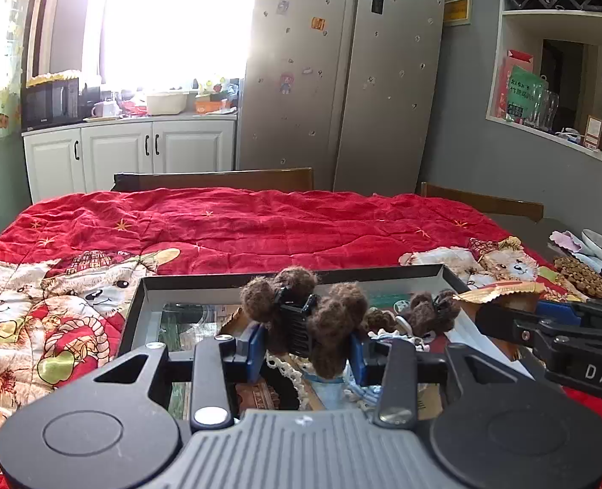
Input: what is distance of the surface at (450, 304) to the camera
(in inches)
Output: Close to 10.1 inches.
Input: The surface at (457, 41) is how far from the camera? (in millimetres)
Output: I'd estimate 1180 millimetres.
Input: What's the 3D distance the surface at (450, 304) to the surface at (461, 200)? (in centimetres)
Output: Close to 65.0 centimetres.
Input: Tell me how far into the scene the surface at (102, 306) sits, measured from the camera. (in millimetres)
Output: The camera is 265 millimetres from the surface at (102, 306).
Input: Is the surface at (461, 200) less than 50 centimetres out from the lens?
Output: No
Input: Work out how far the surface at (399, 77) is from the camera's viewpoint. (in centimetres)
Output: The surface at (399, 77) sits about 127.0 centimetres away.
